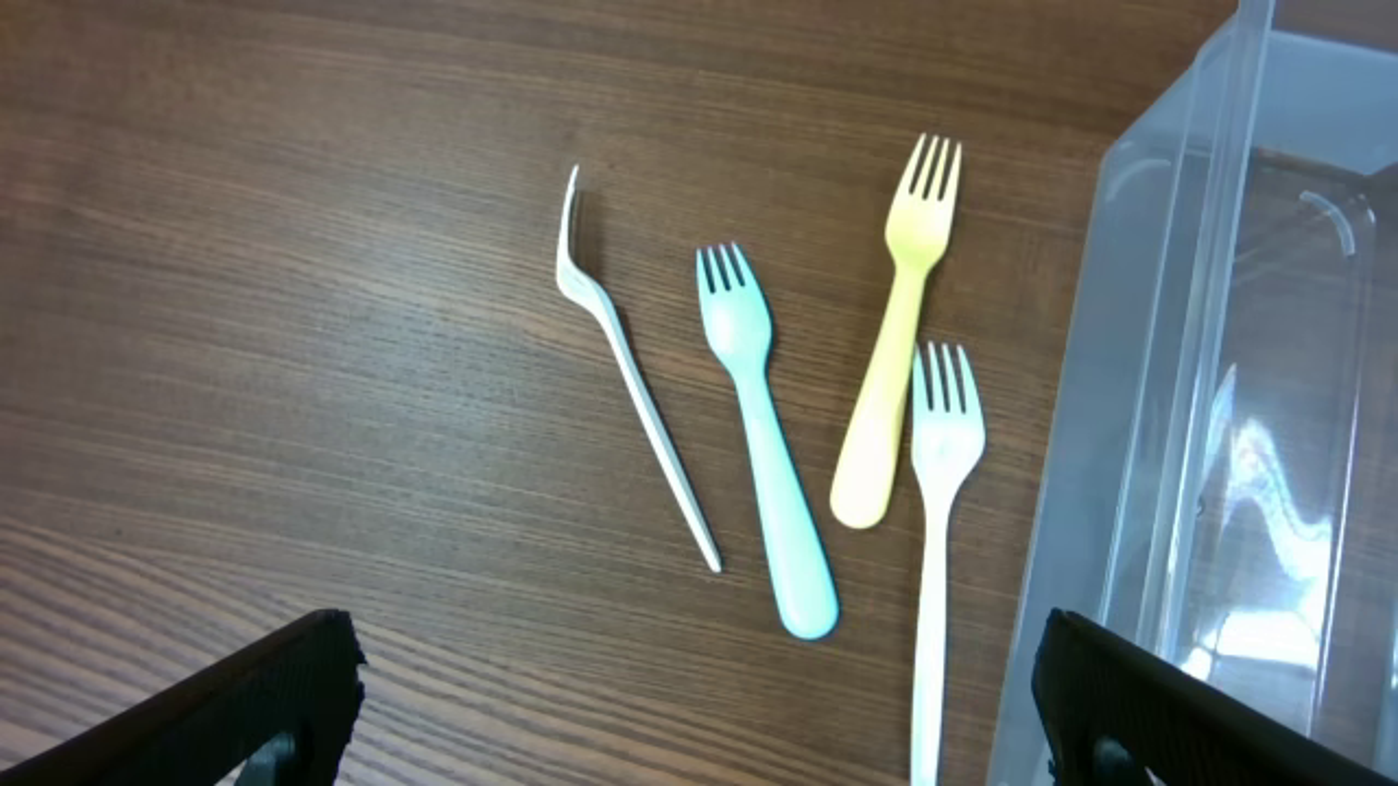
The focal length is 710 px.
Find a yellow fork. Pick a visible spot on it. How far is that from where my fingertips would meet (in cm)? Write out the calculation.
Where the fingertips would meet: at (693, 646), depth ≈ 9.5 cm
Yellow fork: at (925, 204), depth ≈ 28.7 cm
Forward = object depth - fingertip depth = 28.7 - 9.5 = 19.2 cm
Right of the fingertips ≈ 9.2 cm
Down from the fingertips ≈ -11.2 cm
Total distance = sqrt(forward^2 + right^2 + down^2) = sqrt(19.2^2 + 9.2^2 + (-11.2)^2) = 24.1 cm
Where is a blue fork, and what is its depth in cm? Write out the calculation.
Pixel: (730, 293)
Edges: (718, 248), (816, 637)
Size in the image = sqrt((816 - 718)^2 + (637 - 248)^2) = 401 px
Physical size ≈ 15.6 cm
Distance = focal length * physical size / size in the image = 710 * 15.6 / 401 = 27.6 cm
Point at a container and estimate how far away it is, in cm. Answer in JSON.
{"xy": [1215, 525], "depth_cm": 27.0}
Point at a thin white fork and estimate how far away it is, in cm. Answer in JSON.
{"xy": [949, 422], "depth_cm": 26.6}
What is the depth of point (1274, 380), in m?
0.278
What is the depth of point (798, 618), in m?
0.261
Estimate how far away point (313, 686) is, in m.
0.085
